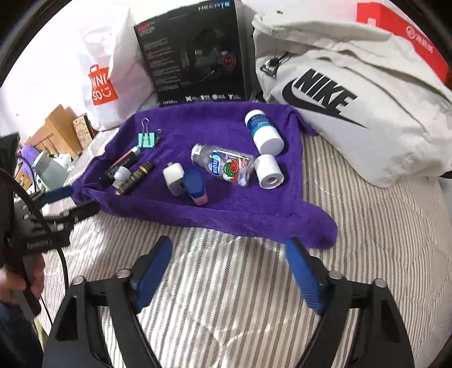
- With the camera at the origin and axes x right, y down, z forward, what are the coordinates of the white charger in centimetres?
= (-6.9, -2.2, 20.5)
